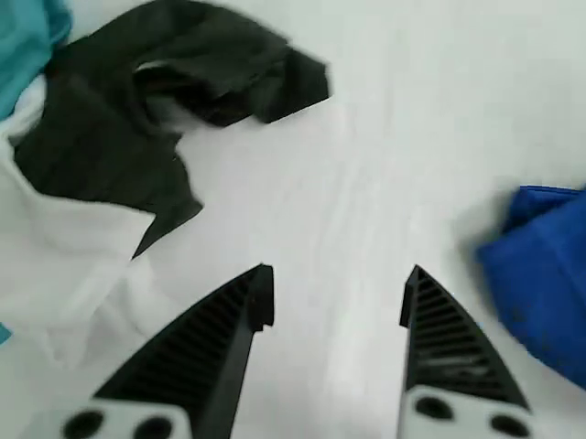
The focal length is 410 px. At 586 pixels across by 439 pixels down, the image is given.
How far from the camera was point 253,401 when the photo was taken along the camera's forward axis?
267 mm

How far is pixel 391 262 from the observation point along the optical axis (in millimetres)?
252

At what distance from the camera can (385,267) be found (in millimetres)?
253

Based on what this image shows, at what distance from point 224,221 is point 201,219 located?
0.015 m

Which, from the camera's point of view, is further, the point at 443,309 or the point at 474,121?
the point at 474,121

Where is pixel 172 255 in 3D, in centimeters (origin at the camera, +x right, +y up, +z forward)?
(-7.8, -2.4, 26.9)

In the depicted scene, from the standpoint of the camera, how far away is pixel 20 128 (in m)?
0.206

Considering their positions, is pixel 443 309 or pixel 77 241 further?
pixel 77 241

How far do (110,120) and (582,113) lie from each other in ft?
0.840

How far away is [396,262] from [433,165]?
0.204 feet

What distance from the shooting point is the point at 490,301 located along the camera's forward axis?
24.7 cm

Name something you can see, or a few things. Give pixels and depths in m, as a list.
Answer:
- turquoise garment (27,37): 0.218 m
- rumpled black shirt (137,118): 0.203 m
- white shirt (64,266): 0.238 m
- blue shirt (540,274): 0.205 m

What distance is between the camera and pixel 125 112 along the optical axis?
0.200 metres

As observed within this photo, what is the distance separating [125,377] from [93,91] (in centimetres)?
15.6

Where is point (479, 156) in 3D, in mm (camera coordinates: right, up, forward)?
(110, 37, 244)

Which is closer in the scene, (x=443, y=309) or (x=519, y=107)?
(x=443, y=309)

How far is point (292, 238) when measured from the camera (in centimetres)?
25.9

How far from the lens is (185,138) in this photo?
264 mm
